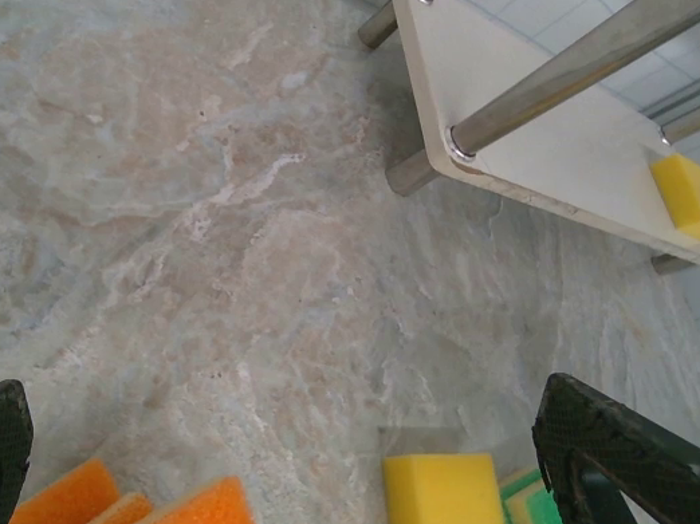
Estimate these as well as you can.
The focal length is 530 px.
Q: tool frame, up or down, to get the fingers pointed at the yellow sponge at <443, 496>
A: The gripper should go down.
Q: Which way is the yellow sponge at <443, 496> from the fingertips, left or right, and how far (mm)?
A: Best guess: 91 mm to the right.
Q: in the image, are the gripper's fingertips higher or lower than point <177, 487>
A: The gripper's fingertips are higher in the image.
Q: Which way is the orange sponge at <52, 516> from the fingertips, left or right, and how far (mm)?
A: Best guess: 85 mm to the left.
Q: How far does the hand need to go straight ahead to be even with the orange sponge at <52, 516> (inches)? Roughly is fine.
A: Approximately 2 in.
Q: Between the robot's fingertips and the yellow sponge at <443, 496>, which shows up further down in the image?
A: The yellow sponge at <443, 496> is further down in the image.
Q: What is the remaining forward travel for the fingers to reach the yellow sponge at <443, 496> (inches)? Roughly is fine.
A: 5 in.
